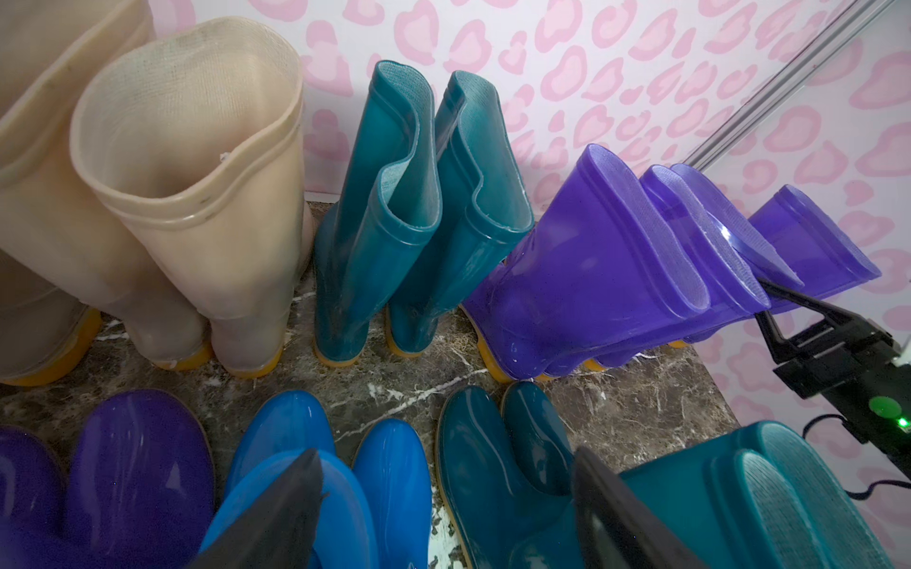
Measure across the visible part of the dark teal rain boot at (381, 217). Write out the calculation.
Physical size ≈ 28.0 cm
Endpoints: (330, 365), (428, 85)
Size in the image = √((428 − 330)² + (365 − 85)²) = 297 px
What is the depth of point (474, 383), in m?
0.435
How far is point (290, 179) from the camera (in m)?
0.201
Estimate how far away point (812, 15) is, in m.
0.486
